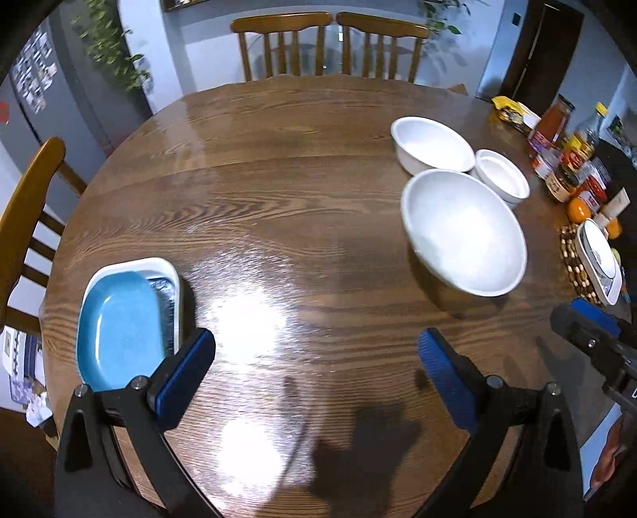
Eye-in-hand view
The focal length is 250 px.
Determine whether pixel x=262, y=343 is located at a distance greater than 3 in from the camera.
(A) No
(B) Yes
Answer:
(B) Yes
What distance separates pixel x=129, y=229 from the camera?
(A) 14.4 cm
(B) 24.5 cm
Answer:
(B) 24.5 cm
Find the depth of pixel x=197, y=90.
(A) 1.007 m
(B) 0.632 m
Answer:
(A) 1.007 m
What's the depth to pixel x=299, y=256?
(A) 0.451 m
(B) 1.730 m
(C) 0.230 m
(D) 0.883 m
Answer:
(C) 0.230 m
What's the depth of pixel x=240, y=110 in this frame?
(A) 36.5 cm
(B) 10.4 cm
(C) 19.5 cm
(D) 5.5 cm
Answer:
(A) 36.5 cm
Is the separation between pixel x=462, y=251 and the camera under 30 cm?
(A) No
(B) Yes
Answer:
(B) Yes
